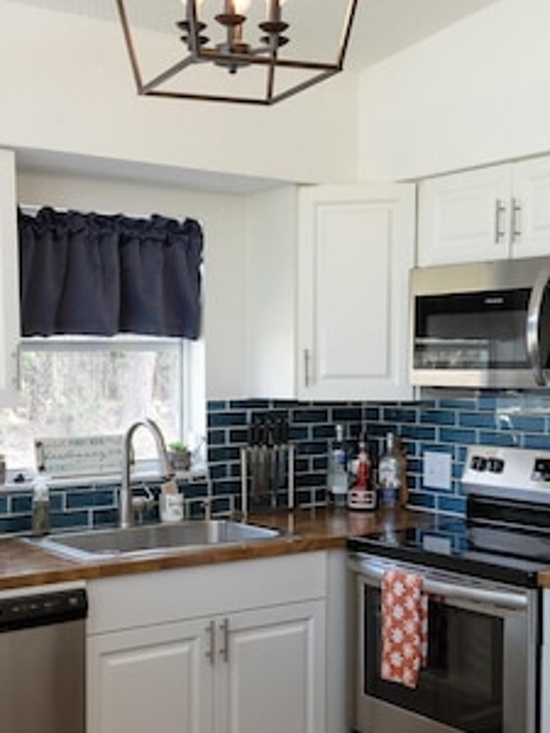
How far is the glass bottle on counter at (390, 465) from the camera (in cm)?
402.5
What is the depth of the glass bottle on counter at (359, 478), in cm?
394.9
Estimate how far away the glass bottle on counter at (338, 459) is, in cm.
403.1
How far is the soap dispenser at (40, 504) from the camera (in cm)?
342.4
